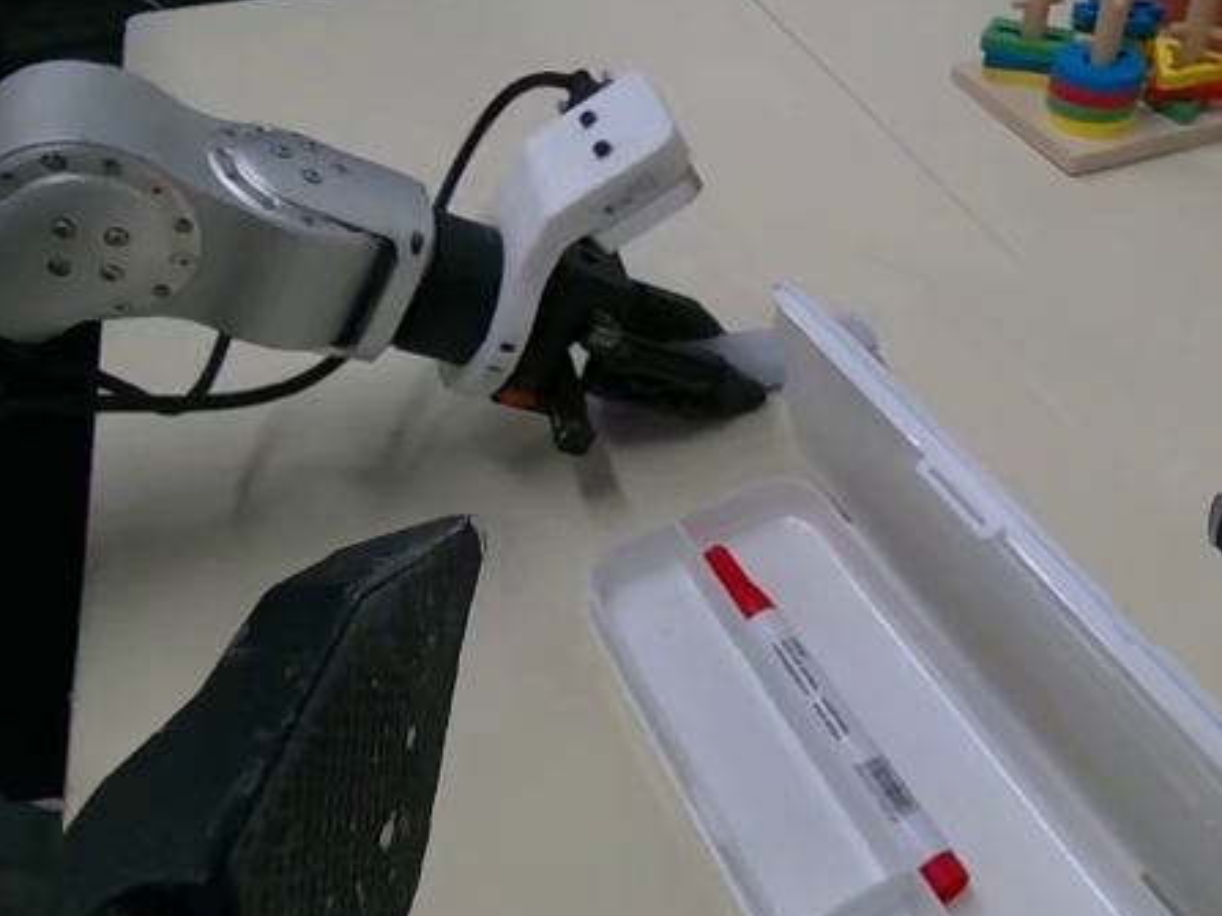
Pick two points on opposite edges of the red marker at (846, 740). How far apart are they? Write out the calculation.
Real size ≈ 13.1 cm
Endpoints: (709, 553), (959, 895)
Size in the image = sqrt((959 - 709)^2 + (895 - 553)^2) = 424 px
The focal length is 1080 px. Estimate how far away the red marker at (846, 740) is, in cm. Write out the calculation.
Depth = focal length * real size / size in the image = 1080 * 13.1 / 424 = 33.4 cm
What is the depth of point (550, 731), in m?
0.318
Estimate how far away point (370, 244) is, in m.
0.319
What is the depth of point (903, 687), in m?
0.326
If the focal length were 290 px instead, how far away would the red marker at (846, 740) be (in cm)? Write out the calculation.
Depth = focal length * real size / size in the image = 290 * 13.1 / 424 = 9.0 cm
